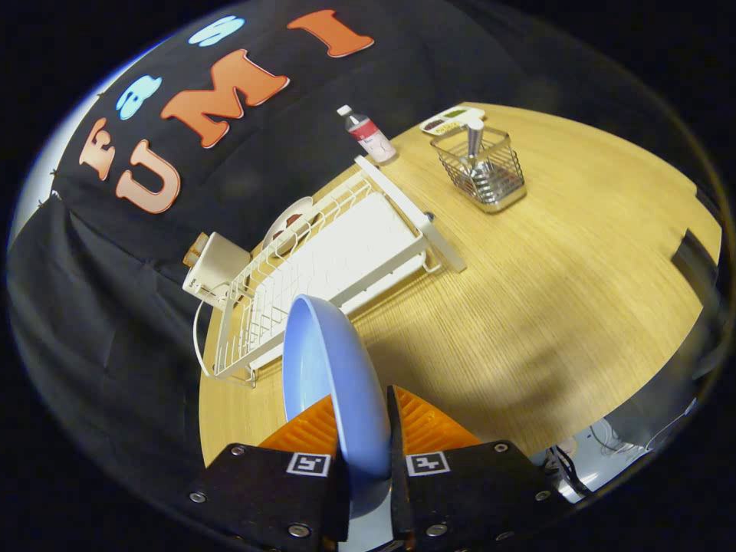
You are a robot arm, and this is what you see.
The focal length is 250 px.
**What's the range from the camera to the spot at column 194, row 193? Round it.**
roughly 65 centimeters

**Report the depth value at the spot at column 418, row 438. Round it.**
roughly 8 centimeters

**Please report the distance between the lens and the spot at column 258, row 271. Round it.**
roughly 62 centimeters

